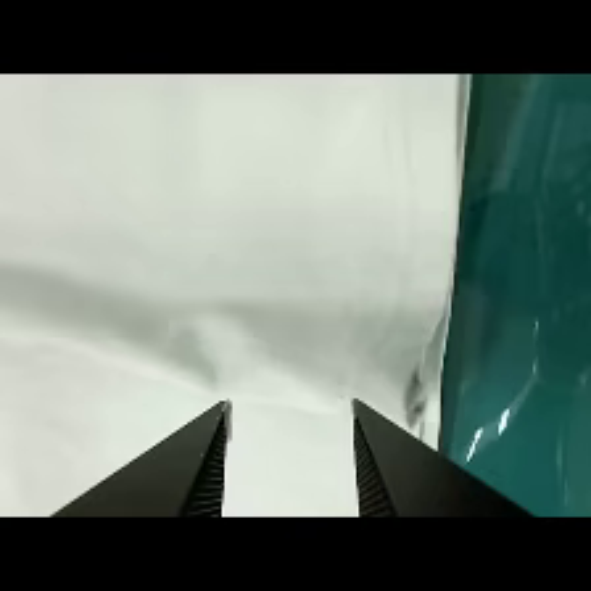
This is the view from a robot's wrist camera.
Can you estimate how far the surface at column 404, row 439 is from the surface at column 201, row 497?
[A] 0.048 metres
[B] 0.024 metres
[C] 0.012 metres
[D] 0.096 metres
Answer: A
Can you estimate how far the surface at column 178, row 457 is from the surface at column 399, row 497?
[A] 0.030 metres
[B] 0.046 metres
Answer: B
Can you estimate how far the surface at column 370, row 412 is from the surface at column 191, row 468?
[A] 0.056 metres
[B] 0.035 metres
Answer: A
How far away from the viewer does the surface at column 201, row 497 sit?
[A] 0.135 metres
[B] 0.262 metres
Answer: A
